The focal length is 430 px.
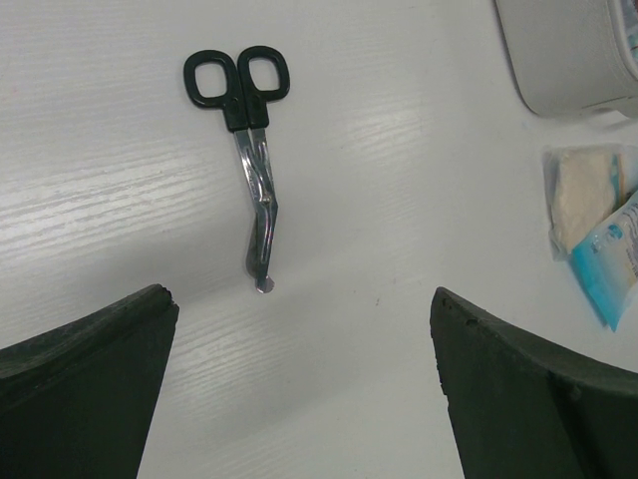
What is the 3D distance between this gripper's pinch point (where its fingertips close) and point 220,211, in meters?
0.122

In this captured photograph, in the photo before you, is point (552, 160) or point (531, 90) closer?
point (531, 90)

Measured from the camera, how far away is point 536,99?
0.333m

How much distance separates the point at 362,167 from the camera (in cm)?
29.1

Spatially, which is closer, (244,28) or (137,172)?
(137,172)

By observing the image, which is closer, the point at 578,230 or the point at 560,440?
the point at 560,440

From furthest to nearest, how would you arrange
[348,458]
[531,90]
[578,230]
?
[578,230], [531,90], [348,458]

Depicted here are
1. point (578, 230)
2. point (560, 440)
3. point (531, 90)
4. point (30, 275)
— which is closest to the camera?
point (560, 440)

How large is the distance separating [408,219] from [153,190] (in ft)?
0.554

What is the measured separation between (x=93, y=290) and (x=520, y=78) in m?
0.331

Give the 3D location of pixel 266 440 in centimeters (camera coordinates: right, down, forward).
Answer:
(-3.3, 12.5, 26.7)

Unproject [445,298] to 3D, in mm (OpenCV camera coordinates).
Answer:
(38, 18, 131)

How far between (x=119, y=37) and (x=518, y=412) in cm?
25.4

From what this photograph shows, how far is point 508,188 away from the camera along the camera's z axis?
34.1 cm

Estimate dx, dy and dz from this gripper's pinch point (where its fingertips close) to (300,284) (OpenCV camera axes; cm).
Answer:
(-0.5, 1.1, 12.5)

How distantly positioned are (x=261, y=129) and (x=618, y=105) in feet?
0.862

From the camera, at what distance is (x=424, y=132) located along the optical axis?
0.309 m

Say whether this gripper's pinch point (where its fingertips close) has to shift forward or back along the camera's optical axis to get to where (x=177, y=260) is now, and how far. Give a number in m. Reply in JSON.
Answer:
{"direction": "forward", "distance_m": 0.096}

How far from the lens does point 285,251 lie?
0.887 ft

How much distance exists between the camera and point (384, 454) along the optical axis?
11.81 inches

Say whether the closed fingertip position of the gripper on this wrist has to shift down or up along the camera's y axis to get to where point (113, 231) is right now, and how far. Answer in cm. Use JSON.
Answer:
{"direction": "up", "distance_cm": 2.3}

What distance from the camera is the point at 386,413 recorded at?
30.0 cm

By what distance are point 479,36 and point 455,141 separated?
0.277 ft

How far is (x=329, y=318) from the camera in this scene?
0.928ft

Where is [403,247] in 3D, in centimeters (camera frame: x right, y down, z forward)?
(5.9, 0.6, 30.4)

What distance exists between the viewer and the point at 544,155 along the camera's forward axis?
14.00 inches

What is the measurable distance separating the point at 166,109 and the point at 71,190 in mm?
67
